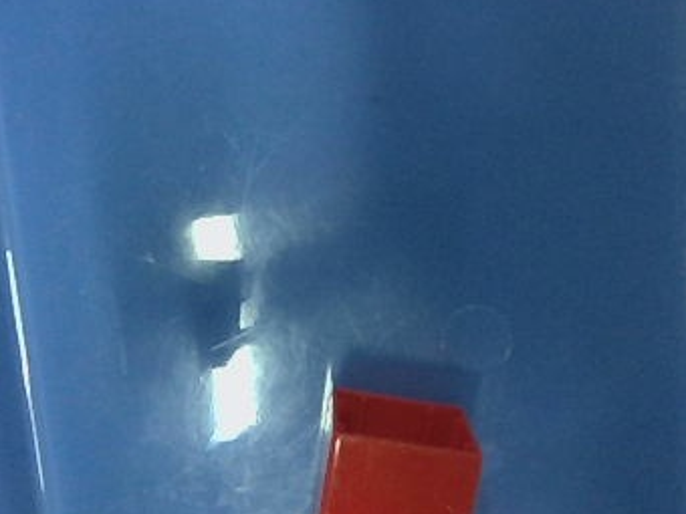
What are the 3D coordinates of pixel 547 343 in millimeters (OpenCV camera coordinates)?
(47, 20, 220)

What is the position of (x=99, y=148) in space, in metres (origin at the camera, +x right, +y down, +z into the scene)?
(-0.056, -0.025, 0.211)

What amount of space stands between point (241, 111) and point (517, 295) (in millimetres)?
76

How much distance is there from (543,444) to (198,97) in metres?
0.11

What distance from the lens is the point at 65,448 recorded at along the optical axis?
0.727ft

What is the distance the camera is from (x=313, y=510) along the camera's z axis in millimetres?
223

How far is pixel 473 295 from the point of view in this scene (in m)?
0.22

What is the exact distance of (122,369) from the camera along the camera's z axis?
0.719 ft

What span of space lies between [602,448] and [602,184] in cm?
6.2

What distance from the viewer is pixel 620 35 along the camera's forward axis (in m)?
0.21

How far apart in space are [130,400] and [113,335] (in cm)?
1.6

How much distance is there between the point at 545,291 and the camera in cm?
21.8

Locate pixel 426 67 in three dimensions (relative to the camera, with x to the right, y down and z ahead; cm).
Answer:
(1.9, -4.3, 21.0)

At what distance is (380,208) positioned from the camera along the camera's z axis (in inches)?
8.44

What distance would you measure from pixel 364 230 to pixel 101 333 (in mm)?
66

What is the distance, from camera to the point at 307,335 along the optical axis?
0.22m

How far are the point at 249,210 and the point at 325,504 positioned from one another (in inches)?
2.64

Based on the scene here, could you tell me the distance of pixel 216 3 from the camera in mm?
206
